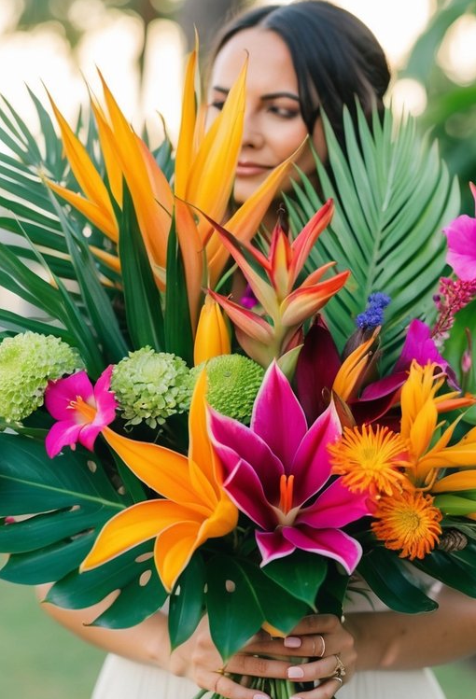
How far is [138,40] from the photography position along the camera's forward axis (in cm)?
1349

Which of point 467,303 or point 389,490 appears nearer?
point 389,490

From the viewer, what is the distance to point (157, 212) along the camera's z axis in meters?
1.18

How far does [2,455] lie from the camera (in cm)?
112

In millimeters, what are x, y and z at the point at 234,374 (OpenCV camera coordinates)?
(-3, 25, 1065)

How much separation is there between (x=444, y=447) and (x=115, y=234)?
46 centimetres

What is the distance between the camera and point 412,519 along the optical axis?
101cm

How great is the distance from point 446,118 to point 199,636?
9.57 ft

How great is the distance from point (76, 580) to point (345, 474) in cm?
30

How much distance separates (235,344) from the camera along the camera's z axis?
3.88 ft

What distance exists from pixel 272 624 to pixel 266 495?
0.40ft

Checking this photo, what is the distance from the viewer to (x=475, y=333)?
121cm

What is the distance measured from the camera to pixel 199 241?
1151 millimetres

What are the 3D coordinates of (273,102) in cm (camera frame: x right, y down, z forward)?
(5, -35, 152)

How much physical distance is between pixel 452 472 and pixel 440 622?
0.37 meters

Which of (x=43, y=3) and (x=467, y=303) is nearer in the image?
(x=467, y=303)

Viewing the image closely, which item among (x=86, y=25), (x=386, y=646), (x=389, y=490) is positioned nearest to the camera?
(x=389, y=490)

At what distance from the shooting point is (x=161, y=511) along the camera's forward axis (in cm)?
102

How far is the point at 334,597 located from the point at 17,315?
1.49ft

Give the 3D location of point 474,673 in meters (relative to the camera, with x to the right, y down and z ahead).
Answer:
(0.95, 1.30, 4.34)

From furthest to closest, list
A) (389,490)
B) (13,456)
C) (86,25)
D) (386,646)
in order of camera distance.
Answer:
(86,25), (386,646), (13,456), (389,490)

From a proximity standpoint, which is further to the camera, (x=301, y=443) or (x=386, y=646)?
(x=386, y=646)

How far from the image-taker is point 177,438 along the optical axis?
116cm
